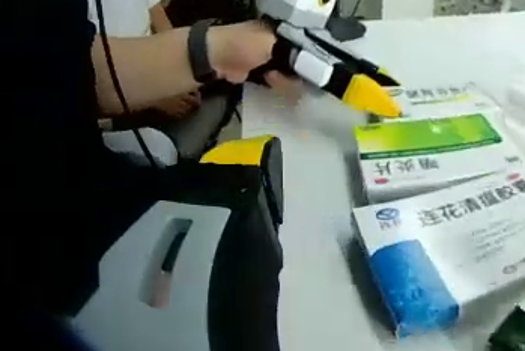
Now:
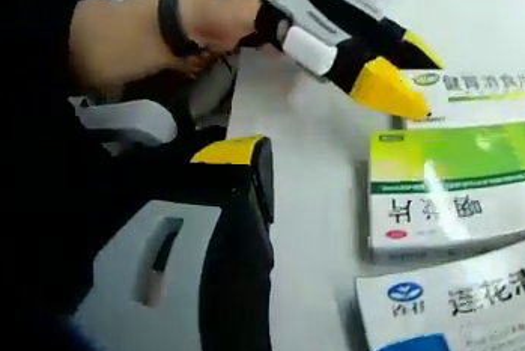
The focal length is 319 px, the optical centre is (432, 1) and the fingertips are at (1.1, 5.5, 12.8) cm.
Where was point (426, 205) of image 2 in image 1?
[400, 164]
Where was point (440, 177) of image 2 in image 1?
[408, 147]
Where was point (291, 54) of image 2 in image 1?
[299, 73]
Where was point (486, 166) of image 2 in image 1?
[440, 141]
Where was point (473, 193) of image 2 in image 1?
[432, 156]
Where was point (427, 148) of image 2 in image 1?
[398, 132]
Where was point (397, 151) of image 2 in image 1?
[376, 134]
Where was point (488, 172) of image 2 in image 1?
[441, 144]
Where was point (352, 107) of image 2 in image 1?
[340, 112]
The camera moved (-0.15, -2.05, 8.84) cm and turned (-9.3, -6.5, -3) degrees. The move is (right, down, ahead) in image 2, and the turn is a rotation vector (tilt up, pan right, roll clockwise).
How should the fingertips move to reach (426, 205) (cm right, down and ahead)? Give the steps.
Same point in image 1: (400, 164)
Lens distortion: too large to triangulate
Depth ≈ 13.3 cm
Right of the camera ≈ -0.3 cm
Down from the camera ≈ 10.0 cm
From the fingertips = (right, down, depth) - fingertips = (-0.3, 10.0, 13.3) - (1.1, 5.5, 12.8) = (-1.4, 4.5, 0.5) cm
Between the fingers? no
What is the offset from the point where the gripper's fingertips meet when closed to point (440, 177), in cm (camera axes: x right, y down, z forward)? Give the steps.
Same point in image 1: (408, 147)
Lens distortion: large, but it mostly cancels out here
Without the rotation = (408, 147) rotated by (9.3, 6.5, 3) degrees = (439, 87)
Disparity in y = 87 - 177 = -90 px
Pixels from centre = 87 - 1 = 86 px
Depth = (focal length × move down - pixels from centre × move ahead) / disparity = (319 × (-2.05) - 86 × 8.84) / (-90) = (-653.95 - 760.24) / (-90) = -1414.19 / (-90) = 15.7 cm
Right of the camera ≈ 0.4 cm
Down from the camera ≈ 9.7 cm
From the fingertips = (right, down, depth) - fingertips = (0.4, 9.7, 15.7) - (1.1, 5.5, 12.8) = (-0.7, 4.2, 2.9) cm
Between the fingers? no
